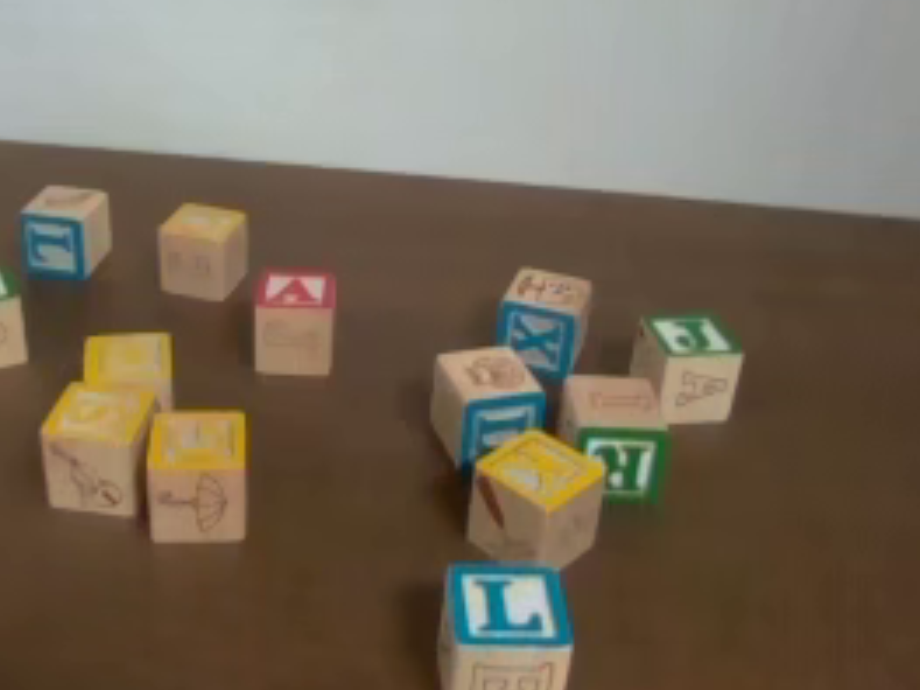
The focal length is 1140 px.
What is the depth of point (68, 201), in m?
0.519
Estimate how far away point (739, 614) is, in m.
0.345
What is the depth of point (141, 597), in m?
0.345
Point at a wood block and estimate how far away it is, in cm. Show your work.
Position in the image: (194, 474)
Edge pixels: (197, 415), (197, 541)
Span in pixels = 541 - 415 = 126 px
Actual span ≈ 4.0 cm
Depth = focal length · actual span / span in pixels = 1140 · 4.0 / 126 = 36.2 cm
